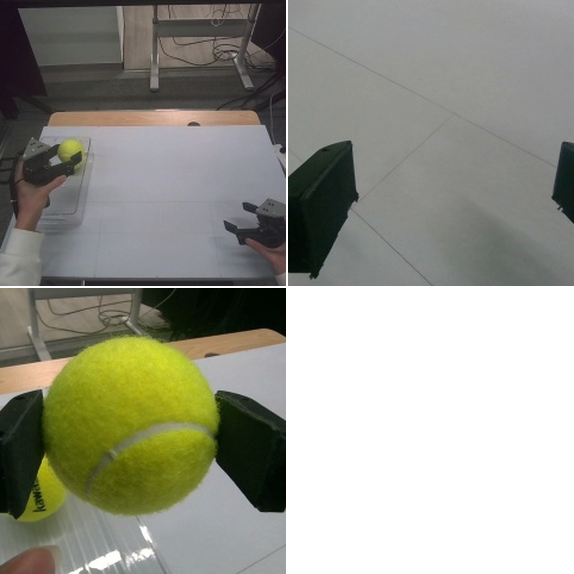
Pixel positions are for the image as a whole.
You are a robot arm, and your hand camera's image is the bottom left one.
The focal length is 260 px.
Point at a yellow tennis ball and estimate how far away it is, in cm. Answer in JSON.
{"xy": [130, 425], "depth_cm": 6.6}
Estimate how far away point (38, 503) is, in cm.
19.5
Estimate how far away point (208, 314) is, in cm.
169.9
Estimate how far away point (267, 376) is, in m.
0.45
